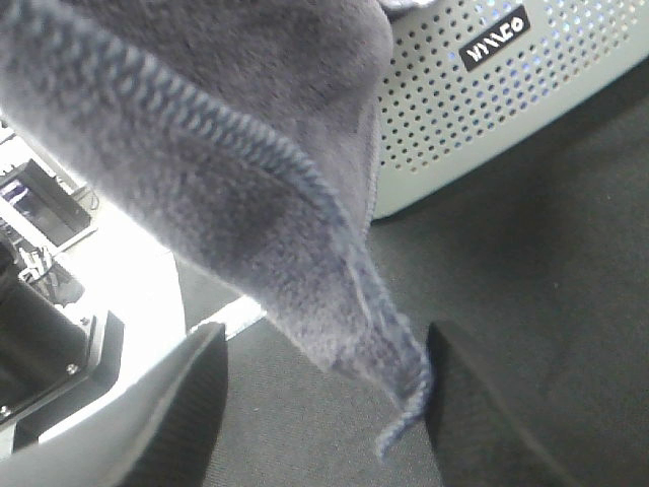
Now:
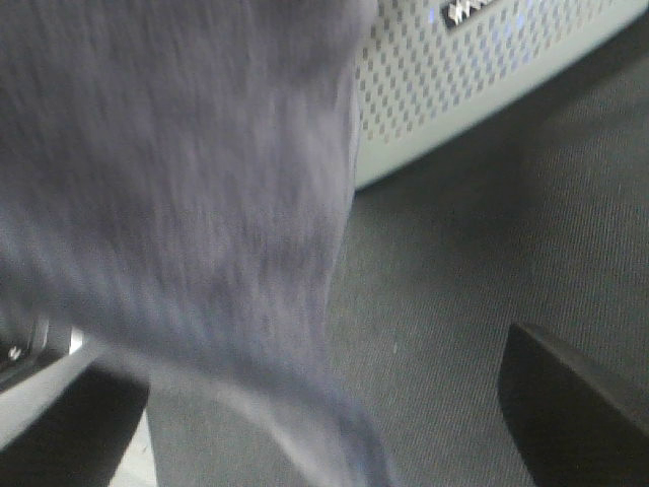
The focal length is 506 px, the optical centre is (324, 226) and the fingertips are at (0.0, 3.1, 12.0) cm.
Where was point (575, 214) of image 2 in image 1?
[594, 232]
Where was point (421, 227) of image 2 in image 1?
[447, 250]
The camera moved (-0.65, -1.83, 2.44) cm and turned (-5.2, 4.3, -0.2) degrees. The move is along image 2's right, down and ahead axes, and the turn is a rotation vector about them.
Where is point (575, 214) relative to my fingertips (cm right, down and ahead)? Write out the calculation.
In image 1: (594, 232)
Lens distortion: small
Corrected for the turn = (594, 232) rotated by (5.2, -4.3, 0.2) degrees = (548, 187)
Shift in x = 548 - 575 = -27 px
Pixels from centre = 548 - 324 = 224 px
Depth = (focal length * move right - pixels from centre * move ahead) / shift = (506 * (-0.65) - 224 * 2.44) / (-27) = (-328.9 - 546.56) / (-27) = -875.46 / (-27) = 32.4 cm
Right of the camera: about 15.9 cm
Down from the camera: about -0.7 cm
Offset = (right, down, depth) - fingertips = (15.9, -0.7, 32.4) - (0.0, 3.1, 12.0) = (15.9, -3.8, 20.4) cm
Between the fingers? no
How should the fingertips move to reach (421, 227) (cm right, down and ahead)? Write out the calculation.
In image 1: (447, 250)
Lens distortion: small
Corrected for the turn = (447, 250) rotated by (5.2, -4.3, 0.2) degrees = (407, 204)
Shift in y = 204 - 227 = -23 px
Pixels from centre = 204 - 226 = -22 px
Depth = (focal length * move down - pixels from centre * move ahead) / shift = (506 * (-1.83) - (-22) * 2.44) / (-23) = (-925.98 - (-53.68)) / (-23) = -872.3 / (-23) = 37.9 cm
Right of the camera = (x - centre x) * depth / focal length = (421 - 324) * 37.9 / 506 = 7.3 cm
Down from the camera = (y - centre y) * depth / focal length = (227 - 226) * 37.9 / 506 = 0.1 cm
Offset = (right, down, depth) - fingertips = (7.3, 0.1, 37.9) - (0.0, 3.1, 12.0) = (7.3, -3.0, 25.9) cm
Between the fingers? no
